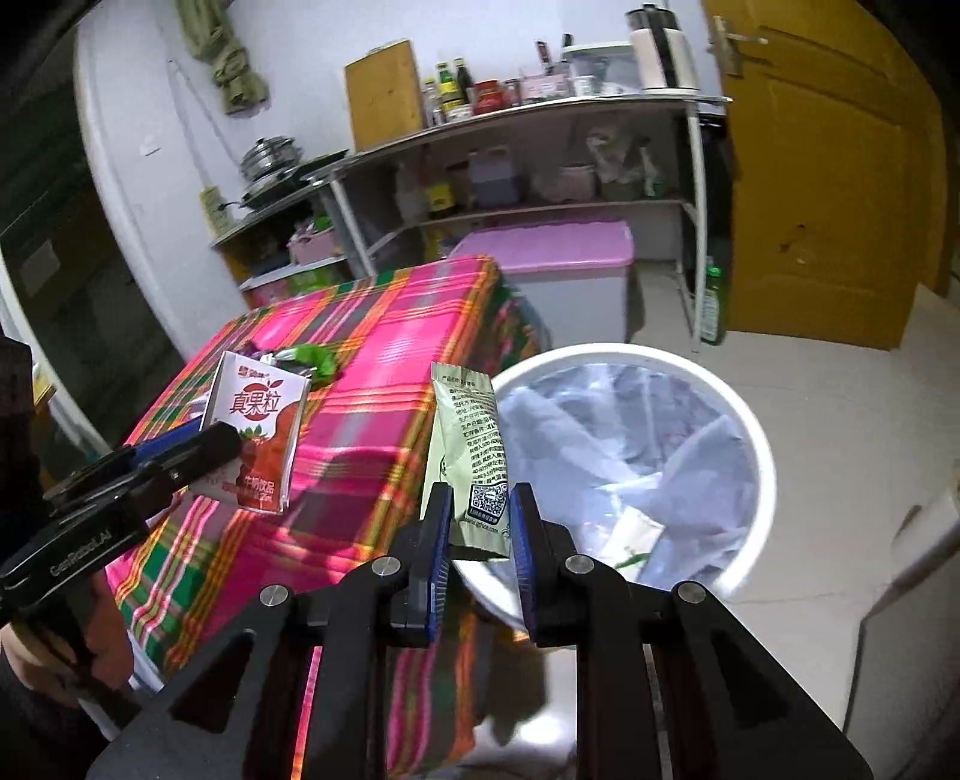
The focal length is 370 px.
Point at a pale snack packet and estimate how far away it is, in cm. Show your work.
Pixel: (468, 459)
Endpoints: (427, 462), (505, 459)
Apparent span = √((505 - 427)² + (462 - 459)²) = 78 px
True span ≈ 2.9 cm
Distance from the camera = focal length × true span / apparent span = 370 × 2.9 / 78 = 13.8 cm
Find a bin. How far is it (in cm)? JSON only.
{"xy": [608, 429], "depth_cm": 35.5}
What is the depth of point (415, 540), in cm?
9.0
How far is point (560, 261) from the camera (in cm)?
85.8
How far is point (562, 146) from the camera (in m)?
1.004
